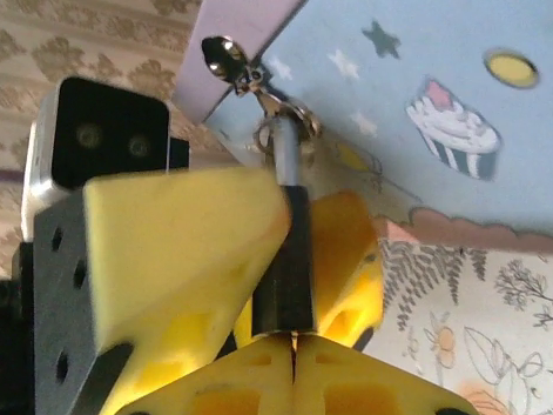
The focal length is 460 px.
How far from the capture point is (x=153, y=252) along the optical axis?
0.081 metres

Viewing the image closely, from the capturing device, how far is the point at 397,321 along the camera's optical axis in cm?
24.4

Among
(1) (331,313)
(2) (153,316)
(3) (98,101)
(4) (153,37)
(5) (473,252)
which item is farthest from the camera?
(4) (153,37)

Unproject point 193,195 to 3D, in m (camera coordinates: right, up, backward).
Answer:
(-0.015, 0.002, -0.086)

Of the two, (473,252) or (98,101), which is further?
(473,252)

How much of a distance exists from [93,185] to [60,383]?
36 mm

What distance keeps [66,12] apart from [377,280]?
2.356 ft

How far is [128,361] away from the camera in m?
0.080

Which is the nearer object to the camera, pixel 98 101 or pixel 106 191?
pixel 106 191

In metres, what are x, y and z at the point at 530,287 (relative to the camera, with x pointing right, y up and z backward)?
(0.093, -0.029, -0.166)

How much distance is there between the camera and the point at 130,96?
0.166 m

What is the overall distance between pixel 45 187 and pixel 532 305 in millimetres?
173

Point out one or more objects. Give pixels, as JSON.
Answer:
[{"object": "small metal ring", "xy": [261, 138]}]

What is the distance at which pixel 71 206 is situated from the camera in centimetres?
9.2

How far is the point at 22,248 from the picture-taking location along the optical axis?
0.425 ft

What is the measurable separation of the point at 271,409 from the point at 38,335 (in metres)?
0.057

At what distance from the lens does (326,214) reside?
109 millimetres

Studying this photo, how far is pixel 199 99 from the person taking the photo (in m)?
0.152
